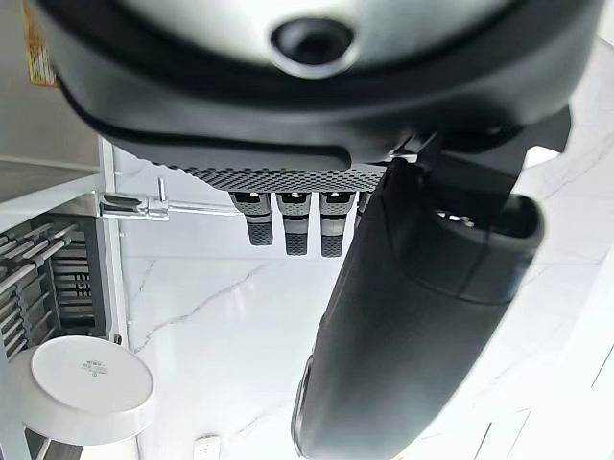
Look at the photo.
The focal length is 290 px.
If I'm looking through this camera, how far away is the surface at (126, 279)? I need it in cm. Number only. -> 52.6
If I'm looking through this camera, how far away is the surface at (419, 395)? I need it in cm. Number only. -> 7.6
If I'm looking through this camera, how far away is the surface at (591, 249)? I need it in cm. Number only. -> 81.1
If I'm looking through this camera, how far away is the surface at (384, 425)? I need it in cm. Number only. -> 8.2
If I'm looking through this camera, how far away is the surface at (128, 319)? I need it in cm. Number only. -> 54.4
